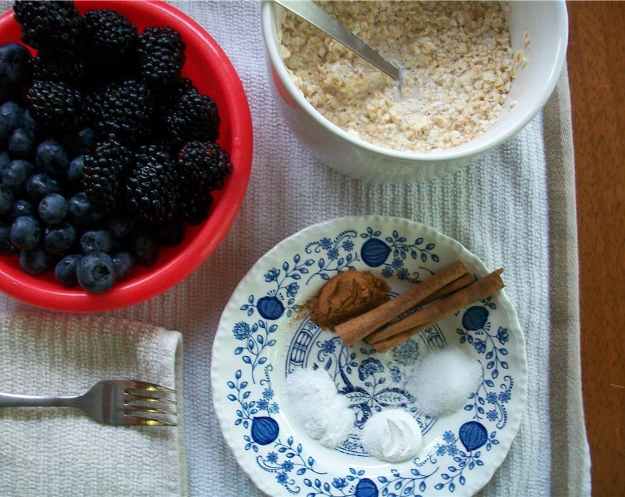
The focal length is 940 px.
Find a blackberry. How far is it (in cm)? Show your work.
Pixel: (152, 185)
Opposite edges: (152, 222), (153, 145)
Span in pixels = sqrt((153 - 152)**2 + (222 - 145)**2) = 77 px
Actual span ~ 3.4 cm
Depth = focal length * actual span / span in pixels = 940 * 3.4 / 77 = 41.5 cm
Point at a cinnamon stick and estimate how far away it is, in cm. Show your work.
Pixel: (435, 313)
Opposite edges: (372, 344), (502, 271)
Span in pixels = sqrt((502 - 372)**2 + (344 - 271)**2) = 149 px
Actual span ~ 7.3 cm
Depth = focal length * actual span / span in pixels = 940 * 7.3 / 149 = 46.1 cm
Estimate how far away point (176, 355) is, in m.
0.459
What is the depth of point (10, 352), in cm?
45.1
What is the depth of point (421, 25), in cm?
42.7
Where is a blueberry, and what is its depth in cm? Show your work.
Pixel: (96, 272)
Opposite edges: (95, 252), (96, 293)
Span in pixels = sqrt((96 - 95)**2 + (293 - 252)**2) = 41 px
Actual span ~ 1.8 cm
Depth = focal length * actual span / span in pixels = 940 * 1.8 / 41 = 41.3 cm
